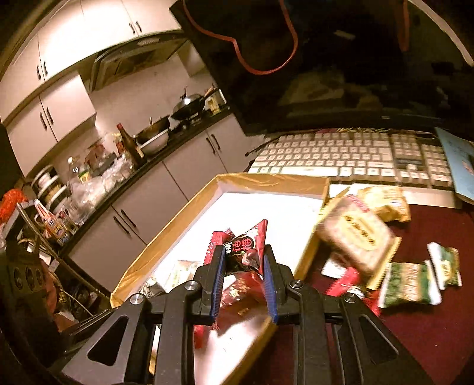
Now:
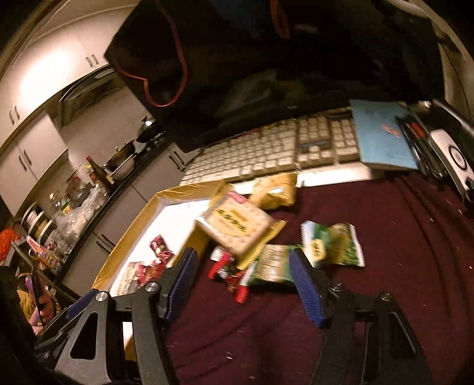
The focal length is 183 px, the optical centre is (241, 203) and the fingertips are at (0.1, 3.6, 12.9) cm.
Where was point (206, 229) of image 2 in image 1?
[335, 237]
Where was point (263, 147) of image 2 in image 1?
[359, 150]
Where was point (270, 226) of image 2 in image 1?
[390, 242]
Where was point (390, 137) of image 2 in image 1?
[468, 174]
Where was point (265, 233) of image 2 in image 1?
[388, 249]
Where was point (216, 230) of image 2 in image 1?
[347, 240]
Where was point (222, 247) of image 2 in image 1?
[347, 262]
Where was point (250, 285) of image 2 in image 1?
[389, 306]
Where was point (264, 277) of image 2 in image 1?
[407, 297]
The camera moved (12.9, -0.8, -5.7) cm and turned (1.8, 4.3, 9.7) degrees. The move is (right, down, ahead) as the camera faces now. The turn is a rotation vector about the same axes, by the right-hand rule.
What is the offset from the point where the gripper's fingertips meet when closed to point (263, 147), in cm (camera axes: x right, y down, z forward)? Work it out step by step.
In image 1: (359, 150)
Lens distortion: too large to triangulate
Estimated depth ≈ 34.0 cm
Right of the camera ≈ 4.2 cm
Down from the camera ≈ -10.9 cm
Offset = (right, down, depth) − fingertips = (4.2, -10.9, 34.0) − (0.1, 3.6, 12.9) = (4.1, -14.5, 21.1) cm
Is that point where the fingertips would close? no
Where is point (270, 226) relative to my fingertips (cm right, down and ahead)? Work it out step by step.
In image 1: (390, 242)
Lens distortion: too large to triangulate
Estimated depth ≈ 22.1 cm
Right of the camera = (x − centre x) × depth / focal length = (270 − 241) × 22.1 / 183 = 3.5 cm
Down from the camera = (y − centre y) × depth / focal length = (226 − 203) × 22.1 / 183 = 2.8 cm
Offset = (right, down, depth) − fingertips = (3.5, 2.8, 22.1) − (0.1, 3.6, 12.9) = (3.4, -0.8, 9.2) cm
Is that point where the fingertips would close? no
